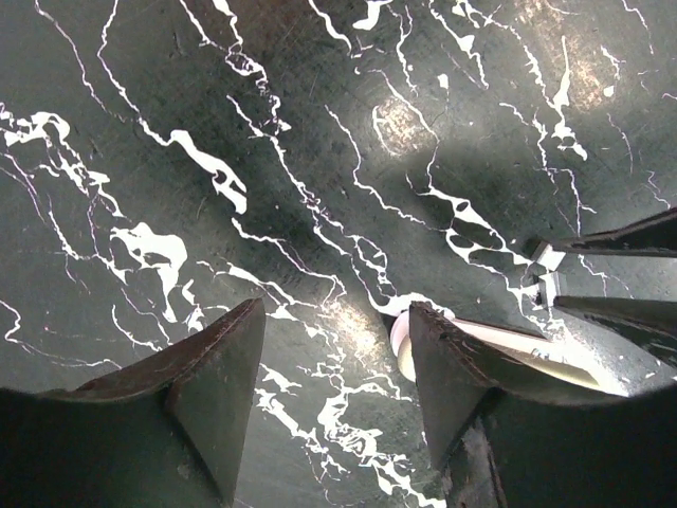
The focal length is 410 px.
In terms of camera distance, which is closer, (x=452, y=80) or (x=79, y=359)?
(x=452, y=80)

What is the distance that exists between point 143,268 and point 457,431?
188 mm

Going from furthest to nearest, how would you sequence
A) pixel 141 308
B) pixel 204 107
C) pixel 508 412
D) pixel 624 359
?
pixel 624 359, pixel 141 308, pixel 204 107, pixel 508 412

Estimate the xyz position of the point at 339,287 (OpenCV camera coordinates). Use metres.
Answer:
(-0.001, 0.017, 0.233)

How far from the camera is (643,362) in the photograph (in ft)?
0.862

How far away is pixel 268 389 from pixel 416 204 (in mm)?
138

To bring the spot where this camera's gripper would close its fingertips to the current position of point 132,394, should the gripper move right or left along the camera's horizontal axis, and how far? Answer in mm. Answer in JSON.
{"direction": "left", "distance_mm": 32}

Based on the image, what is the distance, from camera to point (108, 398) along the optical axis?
0.205 ft

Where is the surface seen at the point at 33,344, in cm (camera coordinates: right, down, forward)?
(-17.1, 4.8, 22.7)

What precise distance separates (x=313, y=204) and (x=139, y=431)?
0.555 ft

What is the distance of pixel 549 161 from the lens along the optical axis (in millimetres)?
224

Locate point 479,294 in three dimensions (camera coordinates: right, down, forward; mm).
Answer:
(82, 22, 241)

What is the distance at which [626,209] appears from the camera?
23.5 cm

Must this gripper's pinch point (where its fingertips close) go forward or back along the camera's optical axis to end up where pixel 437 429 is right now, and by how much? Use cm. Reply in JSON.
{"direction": "back", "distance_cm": 3.9}

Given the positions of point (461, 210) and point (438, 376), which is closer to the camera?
point (438, 376)

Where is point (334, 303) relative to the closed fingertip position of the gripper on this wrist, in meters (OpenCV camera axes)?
(-0.001, 0.006, 0.086)

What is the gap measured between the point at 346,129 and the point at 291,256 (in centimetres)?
7.3

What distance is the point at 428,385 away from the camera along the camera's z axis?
0.120 metres

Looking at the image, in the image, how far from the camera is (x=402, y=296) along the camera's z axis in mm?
238

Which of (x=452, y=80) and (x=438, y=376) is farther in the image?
(x=452, y=80)

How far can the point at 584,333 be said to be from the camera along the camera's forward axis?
0.833 ft

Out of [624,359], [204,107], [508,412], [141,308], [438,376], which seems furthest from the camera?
[624,359]

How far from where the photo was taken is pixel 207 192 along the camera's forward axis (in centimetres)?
21.4

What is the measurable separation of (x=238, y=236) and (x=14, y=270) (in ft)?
0.393

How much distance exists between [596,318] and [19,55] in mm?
291

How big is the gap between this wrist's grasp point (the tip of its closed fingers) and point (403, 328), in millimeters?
85

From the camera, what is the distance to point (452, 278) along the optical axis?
23.7 centimetres
